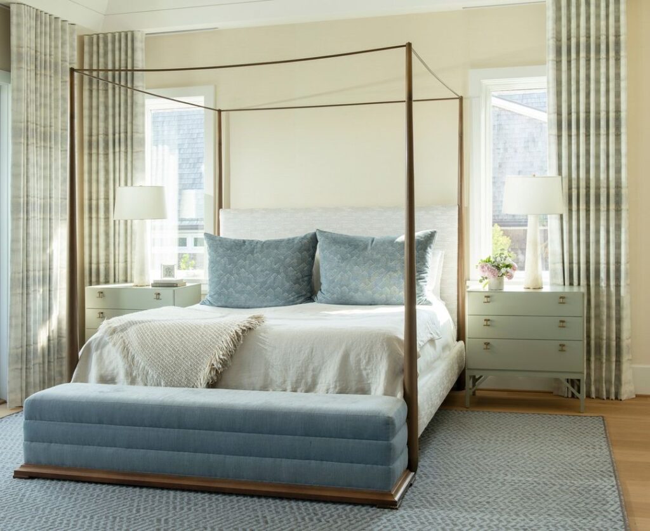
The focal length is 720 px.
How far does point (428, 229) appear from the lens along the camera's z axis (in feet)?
15.9

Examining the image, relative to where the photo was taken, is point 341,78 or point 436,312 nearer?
point 436,312

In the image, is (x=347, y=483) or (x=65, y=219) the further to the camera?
(x=65, y=219)

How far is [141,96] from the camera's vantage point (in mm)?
5355

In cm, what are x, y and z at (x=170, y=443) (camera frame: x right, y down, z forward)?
(-65, 75, 302)

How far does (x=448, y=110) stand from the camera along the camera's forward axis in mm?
4984

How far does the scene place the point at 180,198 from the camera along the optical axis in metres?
5.57

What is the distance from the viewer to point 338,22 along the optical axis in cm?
516

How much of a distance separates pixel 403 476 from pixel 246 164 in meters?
3.04

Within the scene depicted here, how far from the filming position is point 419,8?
4887 millimetres

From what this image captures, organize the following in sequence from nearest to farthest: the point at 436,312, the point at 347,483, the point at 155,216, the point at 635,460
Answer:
1. the point at 347,483
2. the point at 635,460
3. the point at 436,312
4. the point at 155,216

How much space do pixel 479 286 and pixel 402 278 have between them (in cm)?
71

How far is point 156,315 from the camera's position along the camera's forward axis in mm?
3719

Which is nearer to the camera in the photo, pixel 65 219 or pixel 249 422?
pixel 249 422

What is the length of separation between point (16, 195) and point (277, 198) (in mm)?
1775

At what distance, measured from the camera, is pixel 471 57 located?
16.2ft

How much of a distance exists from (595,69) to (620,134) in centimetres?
44

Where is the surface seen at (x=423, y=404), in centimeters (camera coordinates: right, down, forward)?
(47, 66, 344)

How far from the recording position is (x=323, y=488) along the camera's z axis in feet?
9.42

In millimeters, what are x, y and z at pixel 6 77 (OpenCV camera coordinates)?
(-2055, -1217, 4664)

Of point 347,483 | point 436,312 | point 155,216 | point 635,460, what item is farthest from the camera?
point 155,216

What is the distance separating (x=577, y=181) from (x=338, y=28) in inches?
78.1

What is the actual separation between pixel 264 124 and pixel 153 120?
93 centimetres
